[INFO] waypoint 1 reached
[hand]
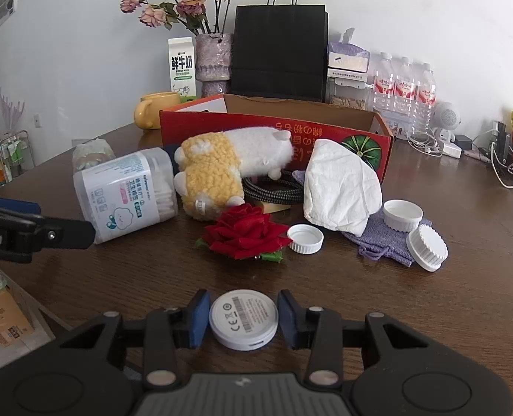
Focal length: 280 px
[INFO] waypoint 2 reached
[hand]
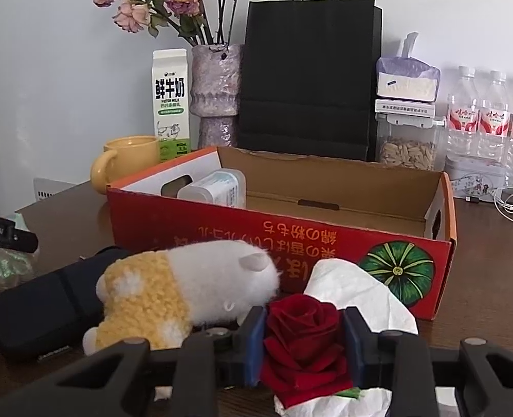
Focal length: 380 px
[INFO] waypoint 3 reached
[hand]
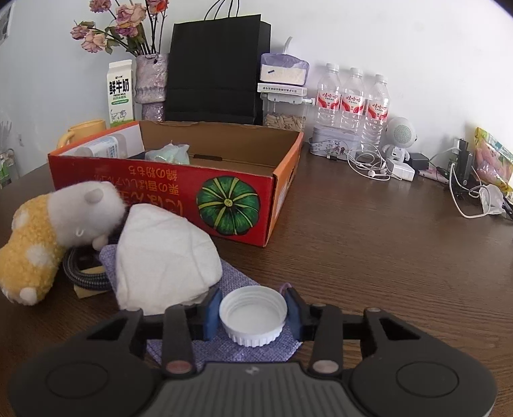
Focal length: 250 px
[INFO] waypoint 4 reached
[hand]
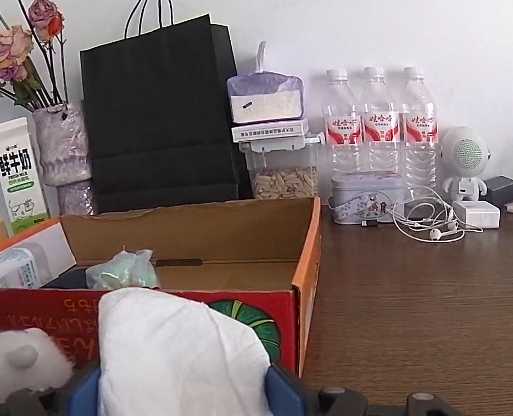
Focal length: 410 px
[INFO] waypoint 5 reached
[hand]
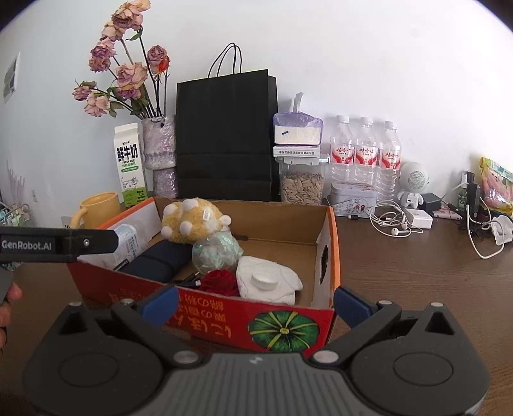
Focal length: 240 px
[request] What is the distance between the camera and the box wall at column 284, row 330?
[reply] Its depth is about 18.0 cm.
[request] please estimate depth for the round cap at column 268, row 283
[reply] I'd estimate 24.3 cm.
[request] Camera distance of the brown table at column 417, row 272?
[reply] 30.3 cm or so.
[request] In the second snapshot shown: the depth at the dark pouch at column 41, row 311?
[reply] It's roughly 24.2 cm from the lens.
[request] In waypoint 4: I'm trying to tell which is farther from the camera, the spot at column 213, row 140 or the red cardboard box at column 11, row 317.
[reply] The spot at column 213, row 140 is more distant.
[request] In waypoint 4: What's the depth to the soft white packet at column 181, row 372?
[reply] Its depth is about 12.6 cm.
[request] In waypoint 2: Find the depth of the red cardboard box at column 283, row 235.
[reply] That's 29.9 cm.
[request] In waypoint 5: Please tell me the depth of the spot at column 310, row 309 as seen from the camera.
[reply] Depth: 16.4 cm.
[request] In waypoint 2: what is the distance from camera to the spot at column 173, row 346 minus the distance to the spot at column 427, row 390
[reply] 13.5 cm farther.
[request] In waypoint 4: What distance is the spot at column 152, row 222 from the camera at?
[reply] I'd say 46.0 cm.
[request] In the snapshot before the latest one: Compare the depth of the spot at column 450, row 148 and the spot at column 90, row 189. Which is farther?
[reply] The spot at column 90, row 189, I'd say.
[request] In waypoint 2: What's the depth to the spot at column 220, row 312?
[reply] The camera is 23.2 cm from the spot at column 220, row 312.
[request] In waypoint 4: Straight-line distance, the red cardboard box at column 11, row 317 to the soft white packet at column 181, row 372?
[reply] approx 19.8 cm
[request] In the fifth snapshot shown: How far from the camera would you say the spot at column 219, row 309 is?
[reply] The spot at column 219, row 309 sits about 18.6 cm away.
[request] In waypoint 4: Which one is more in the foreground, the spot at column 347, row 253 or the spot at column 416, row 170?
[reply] The spot at column 347, row 253 is nearer the lens.
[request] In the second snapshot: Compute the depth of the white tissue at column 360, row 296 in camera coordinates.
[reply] Roughly 22.3 cm.
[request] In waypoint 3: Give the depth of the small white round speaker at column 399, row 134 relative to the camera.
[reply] It's 52.9 cm away.
